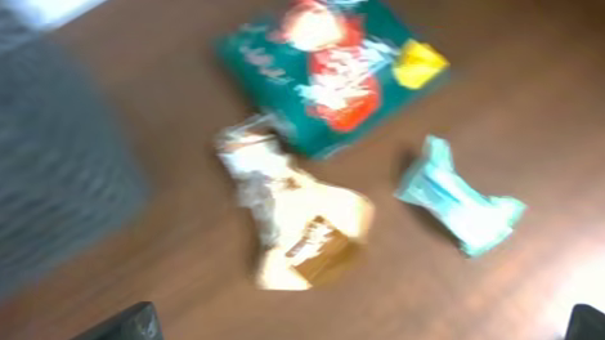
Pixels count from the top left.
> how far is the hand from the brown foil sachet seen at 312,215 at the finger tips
Estimated at 36.5 cm.
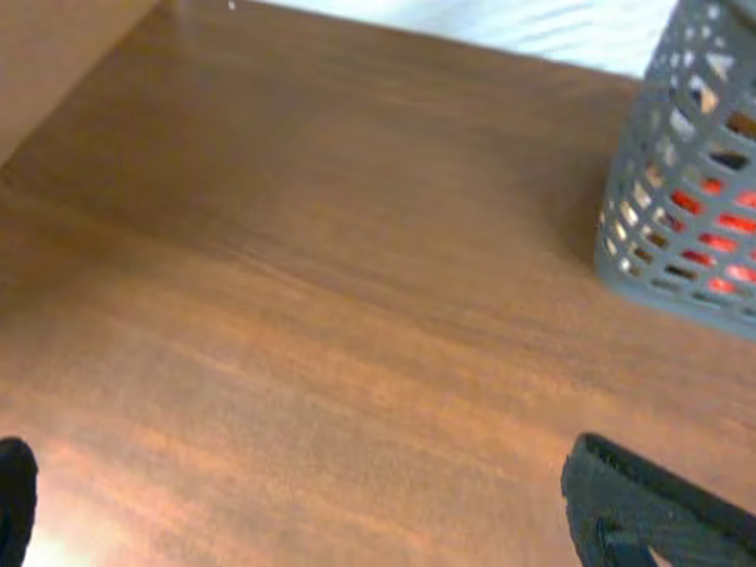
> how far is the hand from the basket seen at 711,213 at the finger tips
Estimated at 36.0 cm.
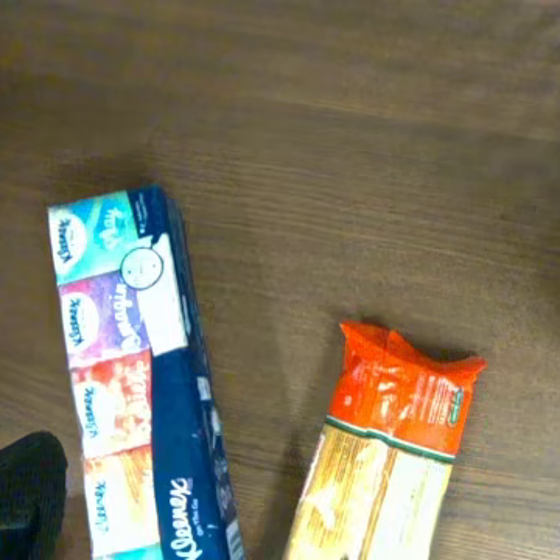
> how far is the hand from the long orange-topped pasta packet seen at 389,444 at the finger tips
Estimated at 22.0 cm.
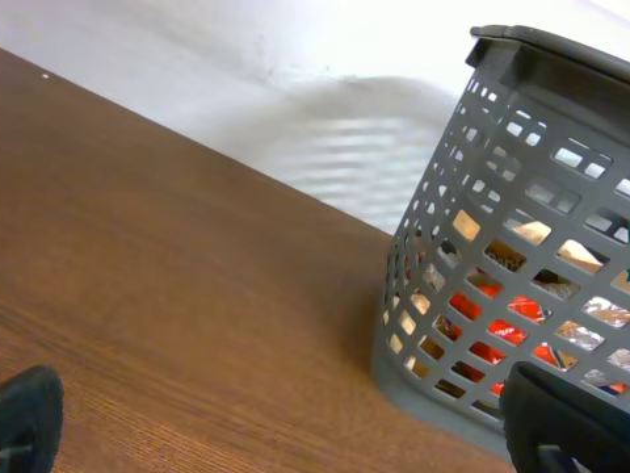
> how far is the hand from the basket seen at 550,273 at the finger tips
Estimated at 22.8 cm.
